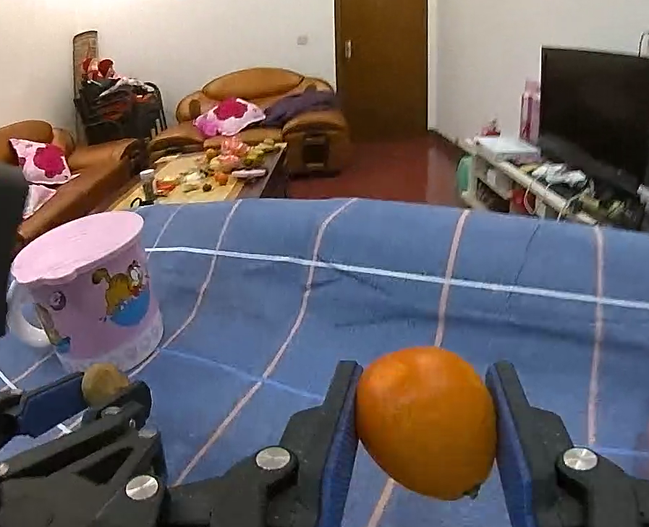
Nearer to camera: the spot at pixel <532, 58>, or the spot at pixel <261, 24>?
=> the spot at pixel <532, 58>
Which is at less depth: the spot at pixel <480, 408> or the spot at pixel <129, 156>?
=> the spot at pixel <480, 408>
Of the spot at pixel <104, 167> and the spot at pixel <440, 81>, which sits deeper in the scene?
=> the spot at pixel <440, 81>
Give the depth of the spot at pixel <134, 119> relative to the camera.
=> roughly 353 cm
